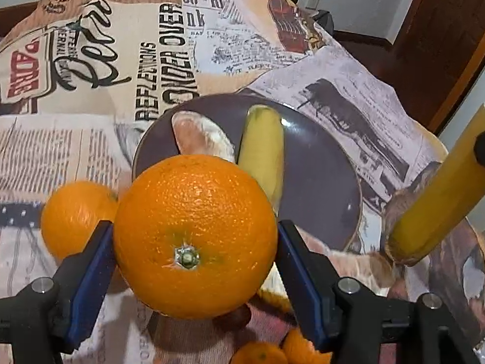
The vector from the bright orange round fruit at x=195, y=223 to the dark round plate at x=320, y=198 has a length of 18.5 centimetres.
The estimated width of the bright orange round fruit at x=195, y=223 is 5.7 centimetres.
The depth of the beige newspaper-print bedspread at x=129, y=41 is 43.8 centimetres.
